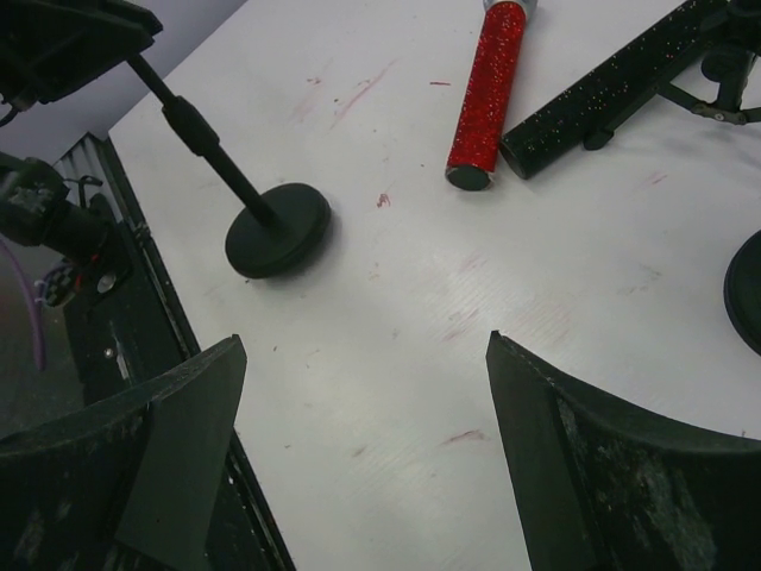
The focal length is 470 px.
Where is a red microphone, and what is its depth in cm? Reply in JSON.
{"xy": [471, 163], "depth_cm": 37.3}
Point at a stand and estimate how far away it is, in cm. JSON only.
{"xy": [281, 226], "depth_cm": 43.9}
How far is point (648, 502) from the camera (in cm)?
6.0
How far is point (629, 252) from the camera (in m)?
0.327
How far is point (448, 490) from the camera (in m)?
0.312
